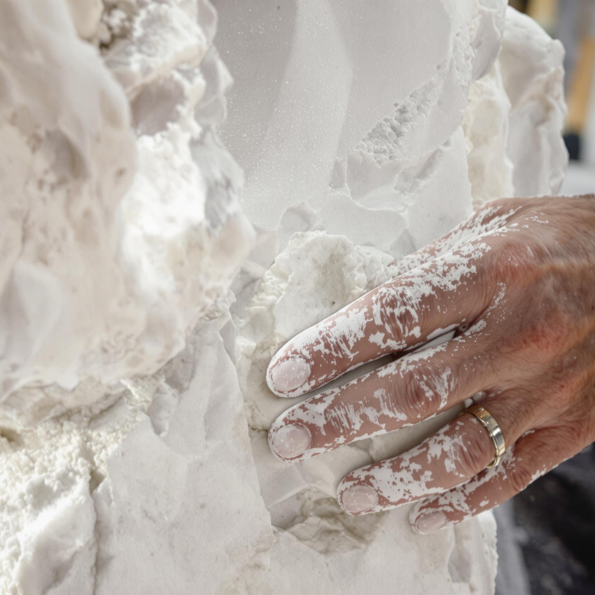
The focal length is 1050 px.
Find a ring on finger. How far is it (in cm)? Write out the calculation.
Location: (491, 431)
Edges: (476, 404), (502, 460)
Apparent span = √((502 - 476)² + (460 - 404)²) = 62 px
Actual span ≈ 2.1 cm
Depth = focal length × actual span / apparent span = 1050 × 2.1 / 62 = 35.6 cm
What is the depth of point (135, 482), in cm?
31.0
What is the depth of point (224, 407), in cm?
32.4
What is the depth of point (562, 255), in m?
0.371
